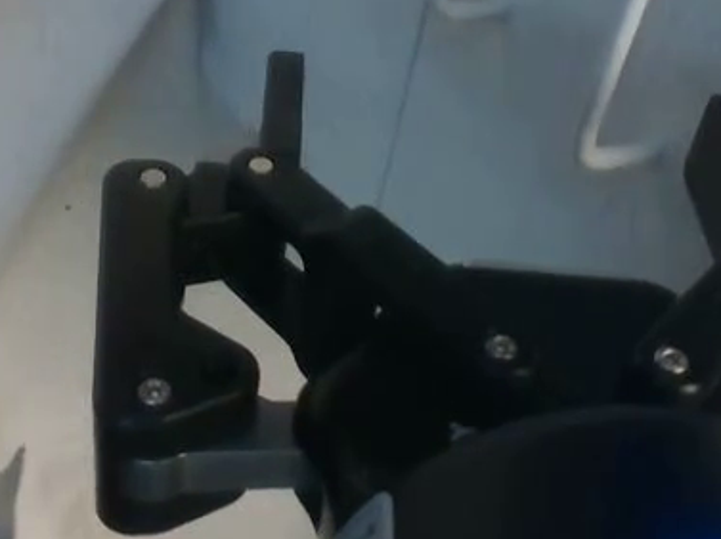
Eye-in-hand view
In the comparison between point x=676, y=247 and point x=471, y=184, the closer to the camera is point x=676, y=247.
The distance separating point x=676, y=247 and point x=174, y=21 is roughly 31.3 cm.
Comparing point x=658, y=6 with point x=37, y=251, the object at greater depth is point x=37, y=251.
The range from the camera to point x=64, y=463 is 70.3 cm.
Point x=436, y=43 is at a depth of 37.9 cm.
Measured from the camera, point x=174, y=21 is 53.9 cm away.
